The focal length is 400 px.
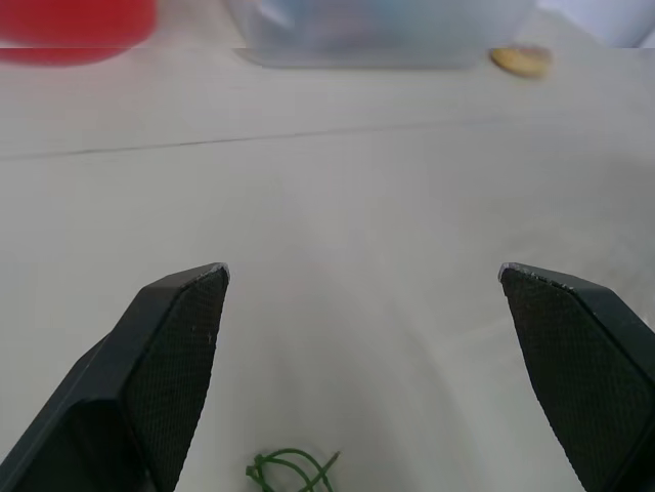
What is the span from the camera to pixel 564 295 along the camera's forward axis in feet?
0.246

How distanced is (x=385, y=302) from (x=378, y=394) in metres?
0.058

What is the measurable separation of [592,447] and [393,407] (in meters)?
0.151

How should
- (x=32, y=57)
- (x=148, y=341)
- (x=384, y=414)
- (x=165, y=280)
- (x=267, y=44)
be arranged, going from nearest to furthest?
(x=148, y=341) → (x=165, y=280) → (x=384, y=414) → (x=32, y=57) → (x=267, y=44)

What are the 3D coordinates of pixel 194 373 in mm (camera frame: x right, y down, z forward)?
(-26, 25, 78)

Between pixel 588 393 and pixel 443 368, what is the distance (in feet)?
0.562

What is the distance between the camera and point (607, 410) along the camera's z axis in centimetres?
6.3

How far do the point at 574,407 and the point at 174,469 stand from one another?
0.072 metres

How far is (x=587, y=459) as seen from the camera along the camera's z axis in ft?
0.219

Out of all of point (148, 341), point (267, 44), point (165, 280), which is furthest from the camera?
point (267, 44)

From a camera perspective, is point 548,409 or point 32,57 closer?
point 548,409

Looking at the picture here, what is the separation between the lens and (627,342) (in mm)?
62

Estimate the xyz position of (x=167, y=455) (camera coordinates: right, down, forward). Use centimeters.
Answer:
(-2.7, 3.5, 6.7)

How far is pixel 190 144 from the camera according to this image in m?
0.293

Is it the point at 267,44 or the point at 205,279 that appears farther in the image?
the point at 267,44

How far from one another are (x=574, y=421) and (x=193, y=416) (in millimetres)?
70

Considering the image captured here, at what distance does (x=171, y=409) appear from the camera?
0.223 ft

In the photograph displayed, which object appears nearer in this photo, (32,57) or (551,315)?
(551,315)

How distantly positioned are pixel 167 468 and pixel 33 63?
35.2cm

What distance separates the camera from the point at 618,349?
0.202 ft

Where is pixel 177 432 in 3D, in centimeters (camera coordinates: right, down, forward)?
(-2.7, 3.3, 7.0)

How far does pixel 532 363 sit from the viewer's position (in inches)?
3.39

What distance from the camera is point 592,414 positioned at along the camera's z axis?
0.066m
